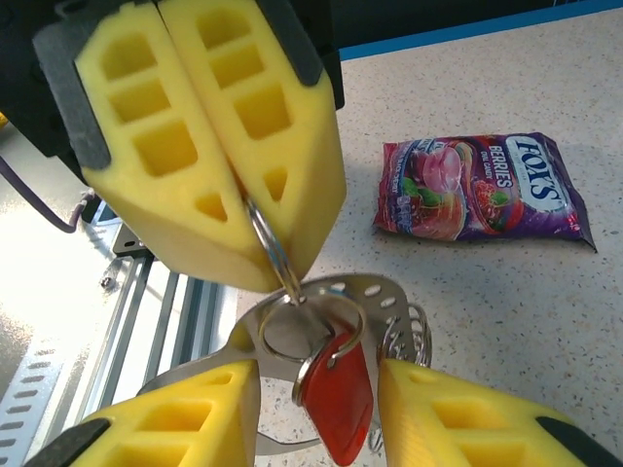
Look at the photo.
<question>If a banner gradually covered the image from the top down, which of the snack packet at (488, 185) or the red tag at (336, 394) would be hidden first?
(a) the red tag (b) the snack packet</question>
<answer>(b) the snack packet</answer>
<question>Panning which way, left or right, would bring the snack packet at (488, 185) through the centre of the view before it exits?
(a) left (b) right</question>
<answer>(b) right</answer>
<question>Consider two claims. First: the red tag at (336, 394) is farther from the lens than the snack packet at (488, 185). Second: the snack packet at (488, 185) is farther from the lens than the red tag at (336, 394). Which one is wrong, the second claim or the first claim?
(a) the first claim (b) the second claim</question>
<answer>(a) the first claim</answer>
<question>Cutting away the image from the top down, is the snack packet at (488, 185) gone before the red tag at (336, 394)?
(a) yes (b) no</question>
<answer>(a) yes</answer>
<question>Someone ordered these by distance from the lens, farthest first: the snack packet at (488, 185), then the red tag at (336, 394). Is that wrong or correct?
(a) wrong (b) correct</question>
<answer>(b) correct</answer>
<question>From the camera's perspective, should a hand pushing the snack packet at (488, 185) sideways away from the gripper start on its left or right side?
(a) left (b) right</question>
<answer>(a) left</answer>
